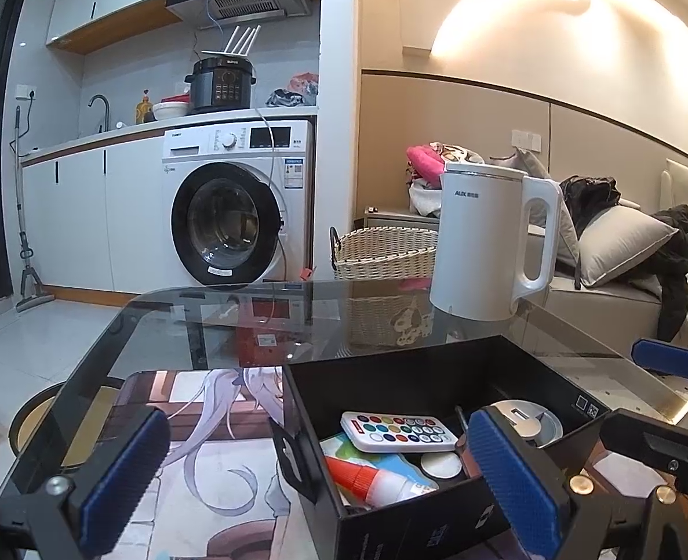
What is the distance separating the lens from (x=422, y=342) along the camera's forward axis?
0.432m

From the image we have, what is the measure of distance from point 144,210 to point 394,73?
1405mm

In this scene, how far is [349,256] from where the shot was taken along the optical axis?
4.204 feet

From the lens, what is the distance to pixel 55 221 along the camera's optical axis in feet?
4.844

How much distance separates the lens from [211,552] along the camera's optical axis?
0.465 feet

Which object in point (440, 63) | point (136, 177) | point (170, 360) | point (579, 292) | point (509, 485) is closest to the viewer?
point (509, 485)

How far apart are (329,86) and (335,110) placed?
0.330 ft

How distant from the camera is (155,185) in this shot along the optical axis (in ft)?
4.465

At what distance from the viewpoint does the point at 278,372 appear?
33.5 centimetres

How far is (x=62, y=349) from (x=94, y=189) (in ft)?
2.611

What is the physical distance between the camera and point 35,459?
17.2 centimetres

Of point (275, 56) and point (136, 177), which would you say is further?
point (275, 56)

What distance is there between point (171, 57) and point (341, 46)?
48.72 inches

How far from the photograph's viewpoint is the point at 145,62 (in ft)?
5.489

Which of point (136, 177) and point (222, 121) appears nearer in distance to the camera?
point (222, 121)

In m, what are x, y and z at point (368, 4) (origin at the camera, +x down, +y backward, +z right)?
(-1.525, -1.537, 0.166)

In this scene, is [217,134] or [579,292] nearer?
[579,292]

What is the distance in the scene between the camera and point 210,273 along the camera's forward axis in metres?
1.293

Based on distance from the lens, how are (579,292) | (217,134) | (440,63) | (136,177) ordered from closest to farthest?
(579,292) → (217,134) → (136,177) → (440,63)

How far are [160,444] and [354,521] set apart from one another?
7.3 centimetres

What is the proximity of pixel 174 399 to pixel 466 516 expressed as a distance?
0.252 m

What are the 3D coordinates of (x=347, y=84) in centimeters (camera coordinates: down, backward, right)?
(-72.6, -118.2, 2.3)

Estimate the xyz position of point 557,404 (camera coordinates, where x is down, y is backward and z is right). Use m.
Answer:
(0.082, -0.203, 0.150)
